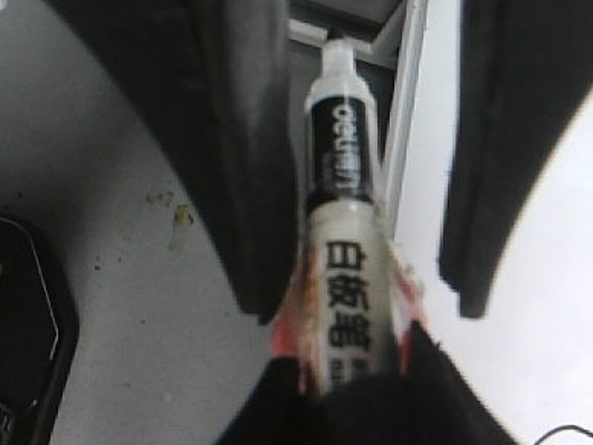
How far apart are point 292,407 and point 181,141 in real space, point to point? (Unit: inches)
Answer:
1.6 in.
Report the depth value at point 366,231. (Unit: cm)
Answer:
13.1 cm.
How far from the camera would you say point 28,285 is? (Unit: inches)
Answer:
37.6 in.
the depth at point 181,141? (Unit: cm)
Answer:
11.0 cm.
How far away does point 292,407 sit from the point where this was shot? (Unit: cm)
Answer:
9.9 cm.
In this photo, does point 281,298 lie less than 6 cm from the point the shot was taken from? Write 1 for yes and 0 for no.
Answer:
0
